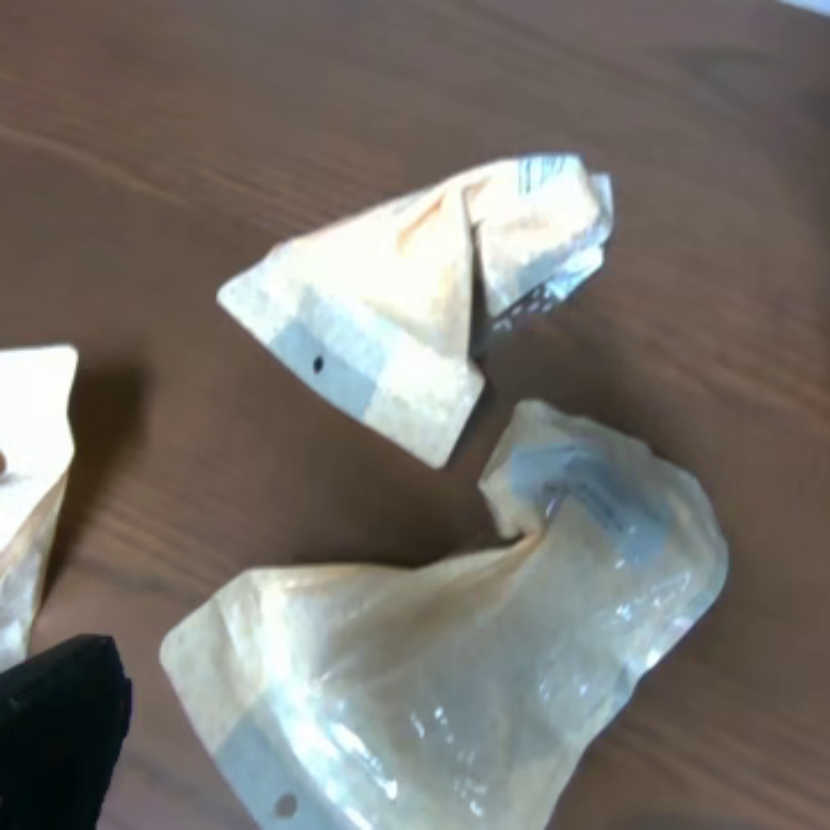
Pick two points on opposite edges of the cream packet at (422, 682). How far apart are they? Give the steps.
Real size ~ 21.2 cm
Opposite edges: (239, 794), (710, 507)
Size in the image = sqrt((710 - 239)**2 + (794 - 507)**2) = 552 px
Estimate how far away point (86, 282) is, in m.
0.375
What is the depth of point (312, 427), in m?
0.349
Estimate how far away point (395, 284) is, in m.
0.341
